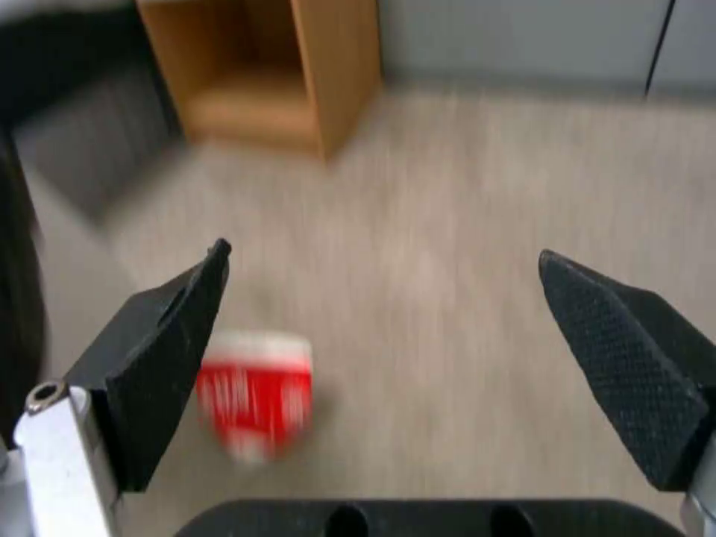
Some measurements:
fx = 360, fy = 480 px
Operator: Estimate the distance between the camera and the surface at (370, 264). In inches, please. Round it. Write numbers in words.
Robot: twenty inches
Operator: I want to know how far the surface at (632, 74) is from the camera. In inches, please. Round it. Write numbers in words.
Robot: twenty-five inches
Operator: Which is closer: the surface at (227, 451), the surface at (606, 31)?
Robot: the surface at (227, 451)
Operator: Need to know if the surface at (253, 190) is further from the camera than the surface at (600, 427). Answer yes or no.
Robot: yes
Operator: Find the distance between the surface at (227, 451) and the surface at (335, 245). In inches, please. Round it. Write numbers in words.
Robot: ten inches
